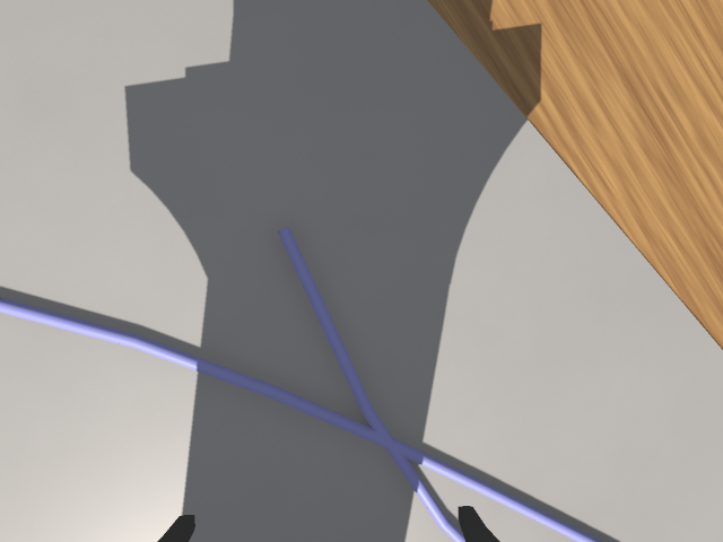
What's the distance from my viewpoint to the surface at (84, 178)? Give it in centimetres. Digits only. 18.0
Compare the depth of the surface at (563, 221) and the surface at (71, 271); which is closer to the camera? surface at (71, 271)
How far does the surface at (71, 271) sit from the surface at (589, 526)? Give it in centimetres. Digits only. 21.6
